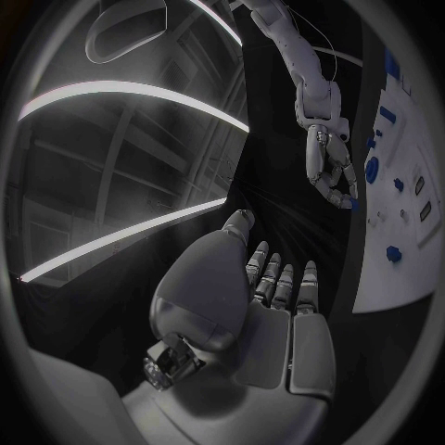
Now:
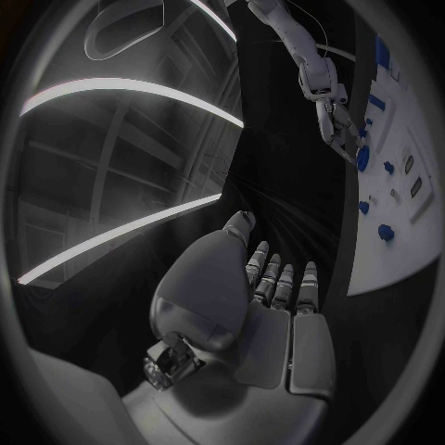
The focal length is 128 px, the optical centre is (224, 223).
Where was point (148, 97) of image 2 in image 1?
[154, 101]
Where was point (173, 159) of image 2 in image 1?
[179, 163]
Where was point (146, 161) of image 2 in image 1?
[151, 164]
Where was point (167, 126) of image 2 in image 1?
[173, 130]
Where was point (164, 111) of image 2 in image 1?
[170, 115]
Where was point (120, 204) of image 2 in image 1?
[126, 206]
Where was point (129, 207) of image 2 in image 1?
[134, 209]
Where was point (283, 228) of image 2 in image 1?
[288, 234]
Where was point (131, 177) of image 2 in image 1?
[136, 179]
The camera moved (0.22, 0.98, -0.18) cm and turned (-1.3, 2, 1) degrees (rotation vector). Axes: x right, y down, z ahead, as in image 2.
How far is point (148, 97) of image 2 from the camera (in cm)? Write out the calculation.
Same point in image 1: (154, 101)
Lens distortion: too large to triangulate
Depth by eye ≈ 147.9 cm
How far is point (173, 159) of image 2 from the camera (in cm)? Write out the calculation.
Same point in image 1: (179, 163)
Lens distortion: too large to triangulate
Depth by eye ≈ 225.7 cm
